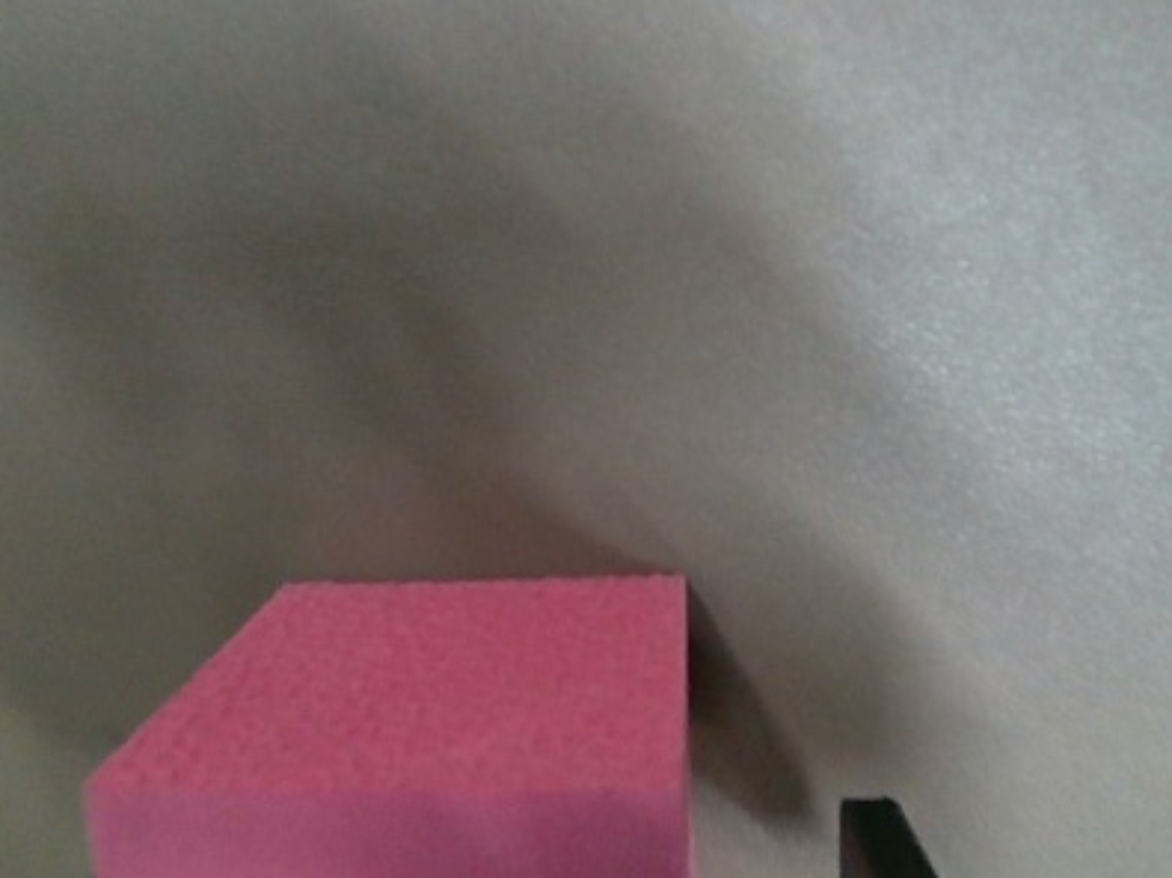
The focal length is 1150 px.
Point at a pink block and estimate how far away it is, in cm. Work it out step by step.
Pixel: (390, 843)
Edges: (97, 857), (690, 843)
Size in pixels = √((690 - 97)² + (857 - 843)²) = 593 px
Actual size ≈ 5.6 cm
Depth = focal length × actual size / size in pixels = 1150 × 5.6 / 593 = 10.9 cm
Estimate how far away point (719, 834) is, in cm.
16.6
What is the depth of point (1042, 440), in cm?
15.2
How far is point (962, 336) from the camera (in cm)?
15.1
